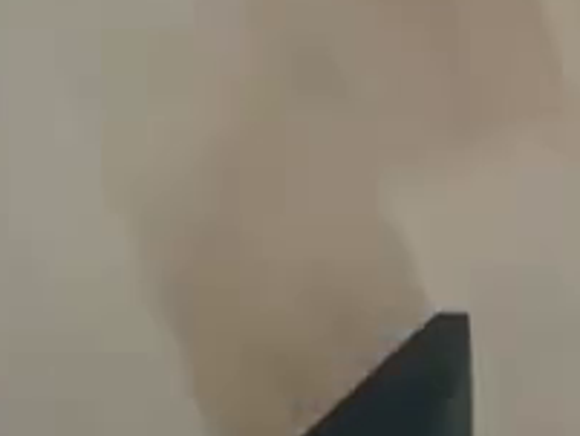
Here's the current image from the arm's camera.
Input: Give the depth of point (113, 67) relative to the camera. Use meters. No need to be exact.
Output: The camera is 0.18 m from point (113, 67).
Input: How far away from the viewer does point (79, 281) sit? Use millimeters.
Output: Depth: 174 mm.
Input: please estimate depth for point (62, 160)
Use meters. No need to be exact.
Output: It's about 0.18 m away.
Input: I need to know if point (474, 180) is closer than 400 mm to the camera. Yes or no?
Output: Yes.
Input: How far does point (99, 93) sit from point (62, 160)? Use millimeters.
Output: Estimated: 14 mm.
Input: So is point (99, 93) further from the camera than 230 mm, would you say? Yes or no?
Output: No.
